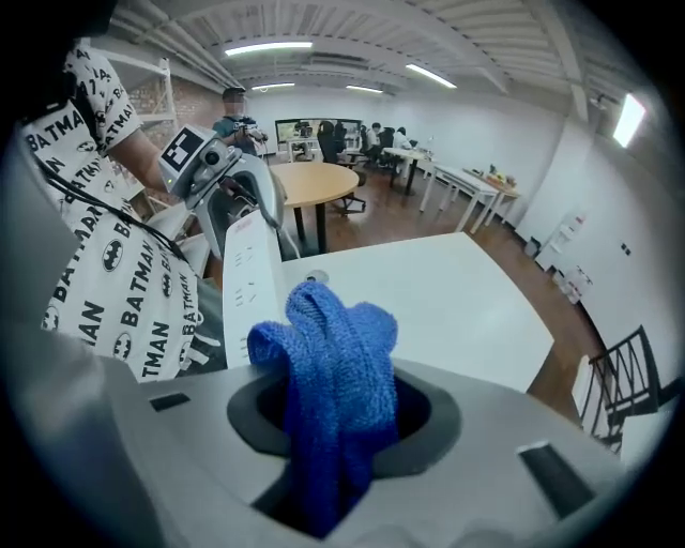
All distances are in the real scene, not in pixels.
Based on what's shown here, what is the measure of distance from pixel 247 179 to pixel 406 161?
448.9 centimetres

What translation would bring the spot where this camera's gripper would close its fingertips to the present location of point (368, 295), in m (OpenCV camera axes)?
(0.069, 0.010, 0.300)

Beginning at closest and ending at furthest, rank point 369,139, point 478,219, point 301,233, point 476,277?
point 476,277
point 301,233
point 478,219
point 369,139

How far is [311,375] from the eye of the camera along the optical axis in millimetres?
63

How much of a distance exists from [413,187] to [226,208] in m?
3.957

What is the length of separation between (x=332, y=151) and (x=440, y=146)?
142.07 inches

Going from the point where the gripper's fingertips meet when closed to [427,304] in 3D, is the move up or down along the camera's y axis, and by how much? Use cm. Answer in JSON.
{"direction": "down", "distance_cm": 3.5}

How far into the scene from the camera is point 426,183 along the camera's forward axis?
361.2 cm

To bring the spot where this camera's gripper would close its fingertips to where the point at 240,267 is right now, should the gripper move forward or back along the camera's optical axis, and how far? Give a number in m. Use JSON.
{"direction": "forward", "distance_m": 0.025}

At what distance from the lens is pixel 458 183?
173.3 cm

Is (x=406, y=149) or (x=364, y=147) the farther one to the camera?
(x=364, y=147)

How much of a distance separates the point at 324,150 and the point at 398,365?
91.40 inches

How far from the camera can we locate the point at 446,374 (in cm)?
6.1

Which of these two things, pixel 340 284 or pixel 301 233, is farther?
pixel 301 233

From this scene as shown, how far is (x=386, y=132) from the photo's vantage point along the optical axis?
308.1cm

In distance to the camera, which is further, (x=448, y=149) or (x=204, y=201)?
(x=448, y=149)

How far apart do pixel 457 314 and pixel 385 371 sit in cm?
43.4

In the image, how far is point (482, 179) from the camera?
6.981 feet

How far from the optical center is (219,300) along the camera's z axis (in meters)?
0.332

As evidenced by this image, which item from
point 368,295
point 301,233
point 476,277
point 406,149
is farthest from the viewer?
point 406,149

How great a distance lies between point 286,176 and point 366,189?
224.7 centimetres

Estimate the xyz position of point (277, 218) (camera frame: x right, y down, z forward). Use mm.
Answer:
(-71, -56, 159)

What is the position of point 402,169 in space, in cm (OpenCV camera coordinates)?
(147.7, -256.5, 353.9)

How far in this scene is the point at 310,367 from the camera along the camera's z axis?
64 millimetres

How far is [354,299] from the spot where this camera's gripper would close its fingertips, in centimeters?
29.5

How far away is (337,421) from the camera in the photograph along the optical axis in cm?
5.5

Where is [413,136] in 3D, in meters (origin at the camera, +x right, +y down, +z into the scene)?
(2.098, -4.087, 3.809)
